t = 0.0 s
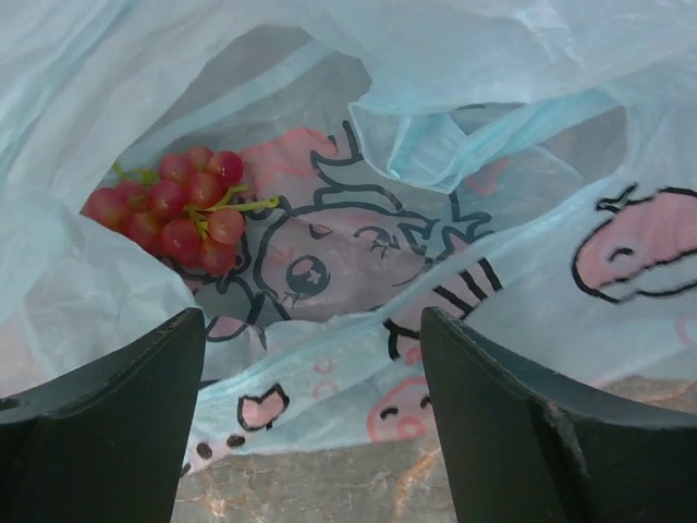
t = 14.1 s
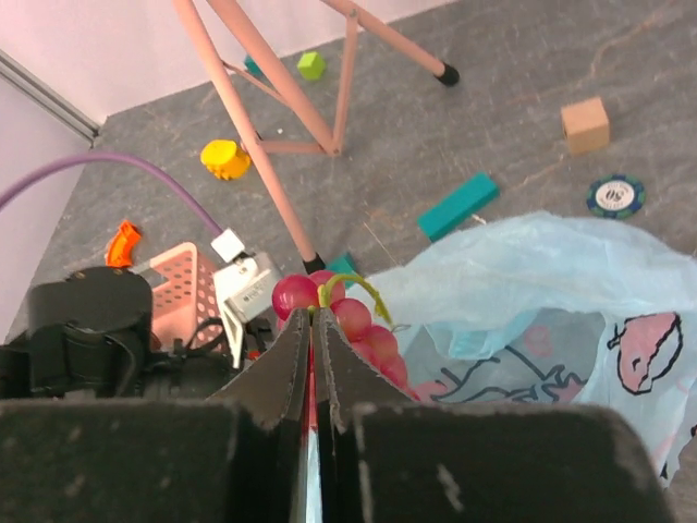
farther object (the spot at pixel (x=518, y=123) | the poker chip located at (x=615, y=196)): spot at pixel (x=518, y=123)
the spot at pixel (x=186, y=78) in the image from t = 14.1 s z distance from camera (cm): 77
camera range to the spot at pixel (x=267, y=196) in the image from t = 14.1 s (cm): 57
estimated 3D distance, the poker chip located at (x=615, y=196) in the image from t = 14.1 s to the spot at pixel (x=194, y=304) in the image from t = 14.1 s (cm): 37
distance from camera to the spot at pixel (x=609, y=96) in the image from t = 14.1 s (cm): 43
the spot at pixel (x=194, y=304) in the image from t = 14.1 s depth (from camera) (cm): 43
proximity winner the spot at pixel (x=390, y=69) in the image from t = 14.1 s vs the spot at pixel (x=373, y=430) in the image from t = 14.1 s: spot at pixel (x=373, y=430) in the image from t = 14.1 s
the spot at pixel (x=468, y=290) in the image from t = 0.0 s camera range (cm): 17
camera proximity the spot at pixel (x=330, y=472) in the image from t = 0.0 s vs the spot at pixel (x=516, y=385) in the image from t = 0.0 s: spot at pixel (x=516, y=385) in the image from t = 0.0 s
